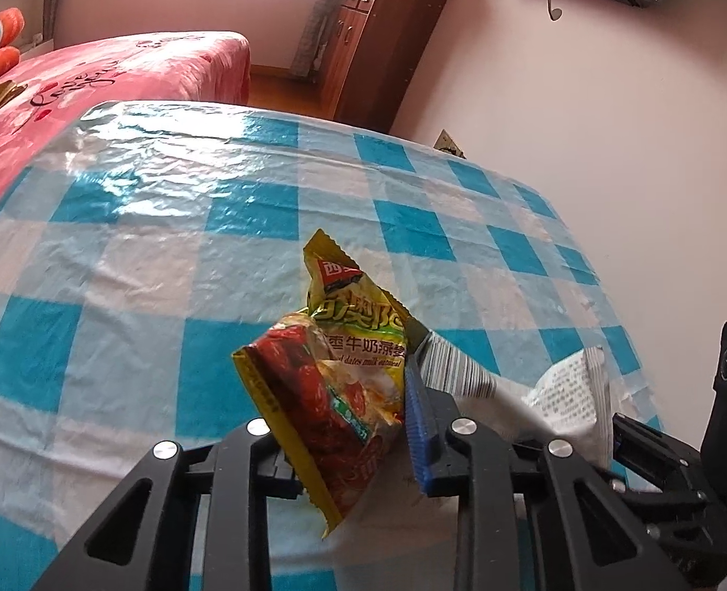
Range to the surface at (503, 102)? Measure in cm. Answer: 75.2 centimeters
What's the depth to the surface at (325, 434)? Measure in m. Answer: 0.077 meters
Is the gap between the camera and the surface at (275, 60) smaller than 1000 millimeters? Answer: no
